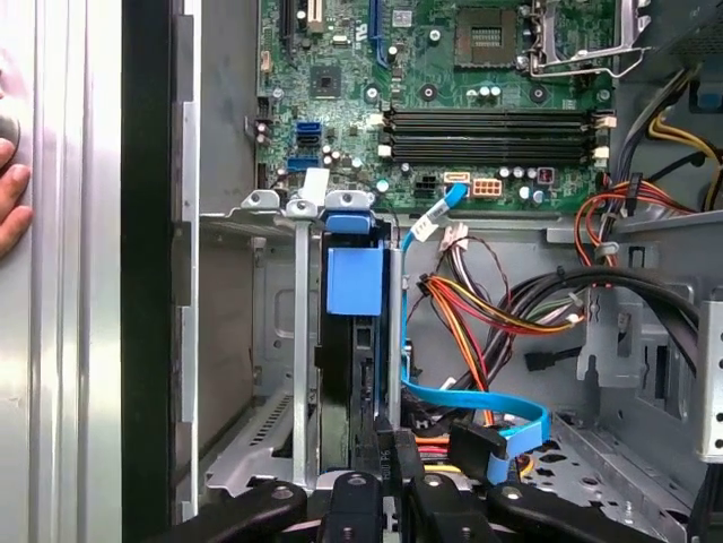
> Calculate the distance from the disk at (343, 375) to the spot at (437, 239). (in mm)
Around 167 millimeters.
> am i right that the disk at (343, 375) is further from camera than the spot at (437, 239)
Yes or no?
No.
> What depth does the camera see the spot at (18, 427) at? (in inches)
Around 13.8 inches.
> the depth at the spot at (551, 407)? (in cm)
Around 32.7 centimeters.
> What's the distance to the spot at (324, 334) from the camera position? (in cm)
Around 18.0 centimeters.
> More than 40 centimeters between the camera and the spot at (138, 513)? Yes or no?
No.
